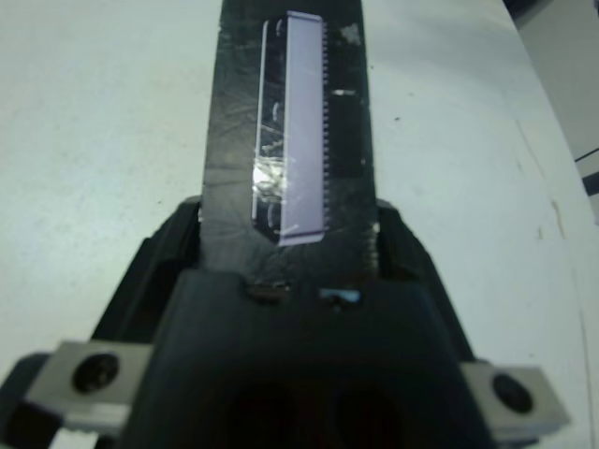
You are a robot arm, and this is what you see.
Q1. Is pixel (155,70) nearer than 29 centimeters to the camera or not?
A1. yes

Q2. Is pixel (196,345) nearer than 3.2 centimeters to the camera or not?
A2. no

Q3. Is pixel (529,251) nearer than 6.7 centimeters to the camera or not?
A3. no

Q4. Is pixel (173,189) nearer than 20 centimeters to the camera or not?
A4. yes

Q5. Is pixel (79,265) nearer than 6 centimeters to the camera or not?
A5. no

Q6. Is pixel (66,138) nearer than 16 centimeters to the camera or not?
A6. yes

